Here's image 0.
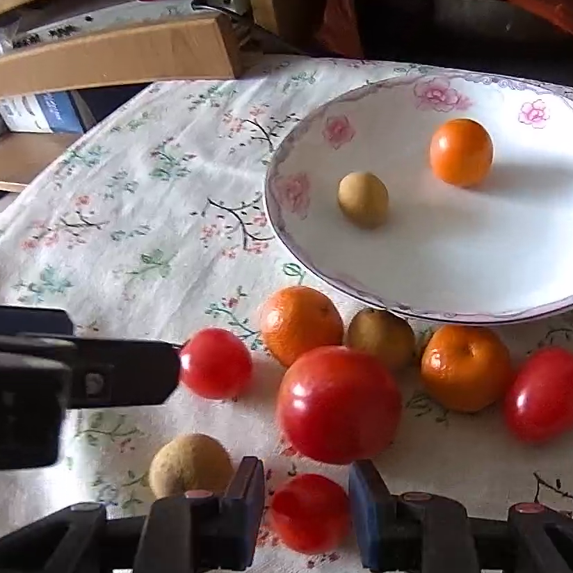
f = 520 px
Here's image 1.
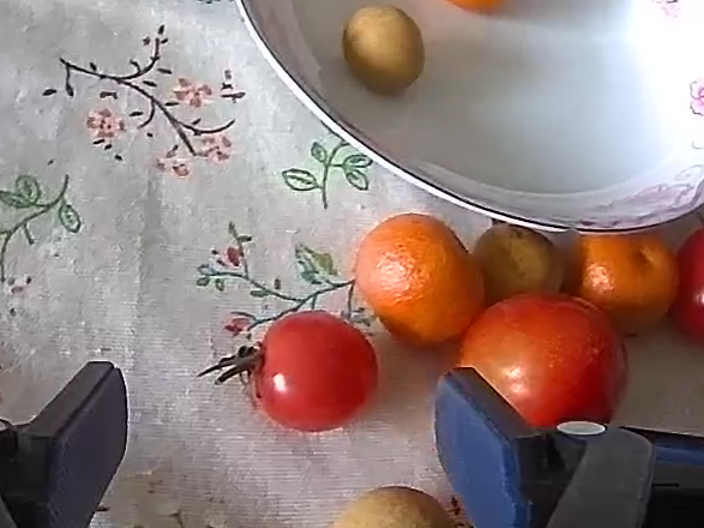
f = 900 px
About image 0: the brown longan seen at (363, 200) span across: 0.024 metres
